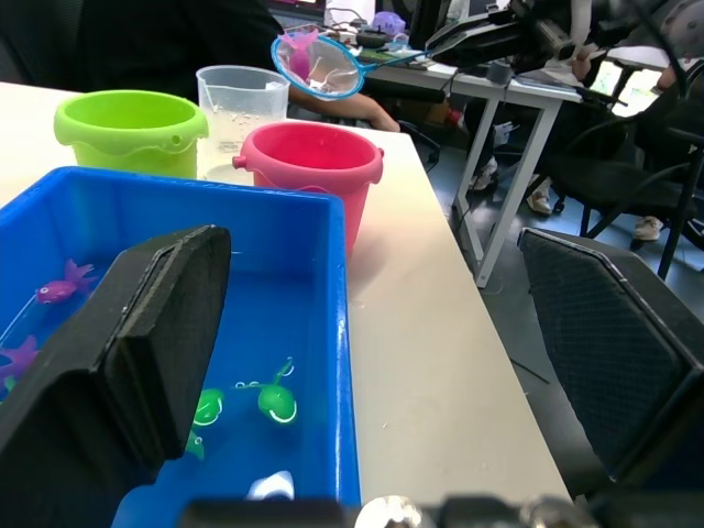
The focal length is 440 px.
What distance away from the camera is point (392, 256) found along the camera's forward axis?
40.3 cm

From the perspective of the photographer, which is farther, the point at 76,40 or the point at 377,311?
the point at 76,40

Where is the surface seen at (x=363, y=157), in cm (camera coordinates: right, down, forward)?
(1.2, -9.2, 36.7)

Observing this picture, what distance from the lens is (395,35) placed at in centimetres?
134.0

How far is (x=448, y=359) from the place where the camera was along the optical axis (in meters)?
0.306

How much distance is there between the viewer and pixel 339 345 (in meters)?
0.192

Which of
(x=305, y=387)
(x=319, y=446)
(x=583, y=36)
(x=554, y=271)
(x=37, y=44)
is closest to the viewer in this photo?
(x=554, y=271)

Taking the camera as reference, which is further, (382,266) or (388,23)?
(388,23)

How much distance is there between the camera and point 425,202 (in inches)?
19.41

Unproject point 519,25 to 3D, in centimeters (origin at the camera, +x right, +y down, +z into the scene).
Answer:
(13.9, -19.5, 34.4)

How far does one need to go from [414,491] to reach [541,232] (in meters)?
0.174

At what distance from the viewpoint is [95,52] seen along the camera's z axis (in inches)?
35.19

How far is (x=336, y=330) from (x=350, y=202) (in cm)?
15.3

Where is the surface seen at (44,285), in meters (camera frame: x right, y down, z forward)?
(-0.191, 0.012, 0.268)

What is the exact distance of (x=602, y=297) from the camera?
0.069m

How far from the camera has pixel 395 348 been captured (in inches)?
12.12

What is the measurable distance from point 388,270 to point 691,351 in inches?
12.99

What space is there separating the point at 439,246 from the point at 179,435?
0.381 metres

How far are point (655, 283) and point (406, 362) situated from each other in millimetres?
239

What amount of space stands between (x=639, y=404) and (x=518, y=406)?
9.23 inches

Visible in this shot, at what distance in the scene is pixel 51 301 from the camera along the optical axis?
0.267 meters

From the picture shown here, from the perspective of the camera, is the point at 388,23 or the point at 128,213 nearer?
the point at 128,213

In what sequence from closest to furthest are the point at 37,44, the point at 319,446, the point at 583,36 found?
1. the point at 319,446
2. the point at 583,36
3. the point at 37,44
